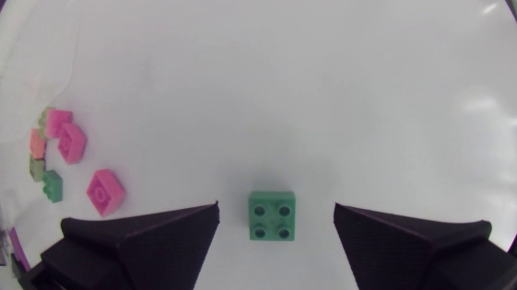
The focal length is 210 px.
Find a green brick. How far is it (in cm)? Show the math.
Position in the image: (272, 214)
Edges: (248, 215), (294, 215)
Size in pixels = 294 - 248 = 46 px
Physical size ≈ 3.1 cm
Depth = focal length × physical size / size in pixels = 210 × 3.1 / 46 = 14.2 cm
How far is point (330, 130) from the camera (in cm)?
14.9
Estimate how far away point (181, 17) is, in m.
0.141
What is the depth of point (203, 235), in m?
0.088
